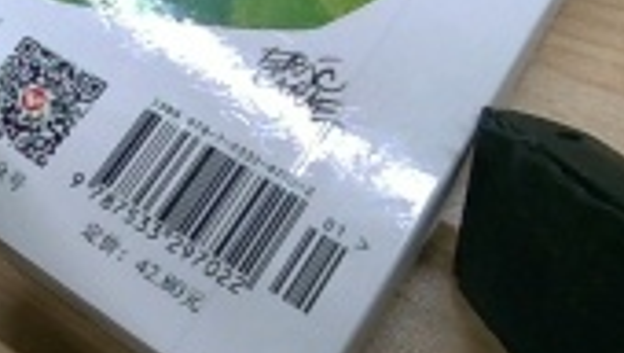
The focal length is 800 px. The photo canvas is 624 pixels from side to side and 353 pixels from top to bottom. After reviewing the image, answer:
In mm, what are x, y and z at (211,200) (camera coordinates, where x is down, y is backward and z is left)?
(3, -91, 12)

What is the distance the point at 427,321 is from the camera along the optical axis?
0.110 metres

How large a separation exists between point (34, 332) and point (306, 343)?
43mm

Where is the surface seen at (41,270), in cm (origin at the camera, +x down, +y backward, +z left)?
(1.1, -8.8, 3.1)

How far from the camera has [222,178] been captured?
9.2 centimetres

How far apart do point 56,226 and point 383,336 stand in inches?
1.78

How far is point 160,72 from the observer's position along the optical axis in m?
0.095

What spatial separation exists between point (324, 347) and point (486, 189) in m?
0.024

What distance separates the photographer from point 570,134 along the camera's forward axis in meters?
0.090

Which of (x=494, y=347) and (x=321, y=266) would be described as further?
(x=494, y=347)

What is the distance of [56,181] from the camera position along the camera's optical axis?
91 mm

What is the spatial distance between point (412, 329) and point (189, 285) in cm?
3.5

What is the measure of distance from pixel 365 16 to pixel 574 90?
0.041 metres

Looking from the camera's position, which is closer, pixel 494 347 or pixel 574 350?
pixel 574 350

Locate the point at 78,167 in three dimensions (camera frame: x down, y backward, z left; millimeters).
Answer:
(-1, -91, 27)

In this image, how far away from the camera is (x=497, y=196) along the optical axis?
0.090 meters

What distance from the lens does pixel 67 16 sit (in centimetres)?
9.6

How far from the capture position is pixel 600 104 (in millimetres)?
124

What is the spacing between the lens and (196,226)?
0.090 metres
